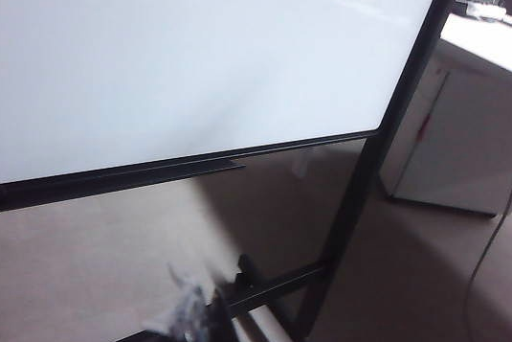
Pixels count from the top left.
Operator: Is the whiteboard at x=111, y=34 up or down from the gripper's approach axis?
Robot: For pointing at the whiteboard at x=111, y=34, the required vertical shift in the gripper's own frame is down.
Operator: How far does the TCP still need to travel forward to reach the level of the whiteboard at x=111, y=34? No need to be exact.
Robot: Along where the gripper points, the separation between its tips and the whiteboard at x=111, y=34 is 35 cm.
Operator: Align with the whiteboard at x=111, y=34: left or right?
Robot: Aligning the TCP with the whiteboard at x=111, y=34 requires a shift to the left.
